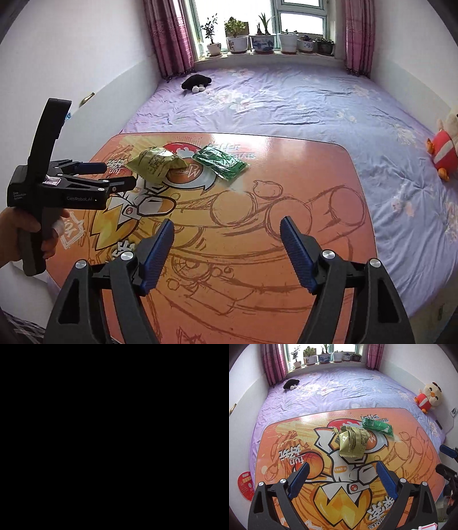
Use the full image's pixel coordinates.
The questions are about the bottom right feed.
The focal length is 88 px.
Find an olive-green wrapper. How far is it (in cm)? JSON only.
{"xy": [352, 442], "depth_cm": 13.2}
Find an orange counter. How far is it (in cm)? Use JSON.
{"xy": [289, 444], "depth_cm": 17.4}
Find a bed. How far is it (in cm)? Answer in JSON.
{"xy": [337, 391], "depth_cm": 80.1}
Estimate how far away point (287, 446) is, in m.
0.171
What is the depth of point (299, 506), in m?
0.104
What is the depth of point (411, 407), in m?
0.782
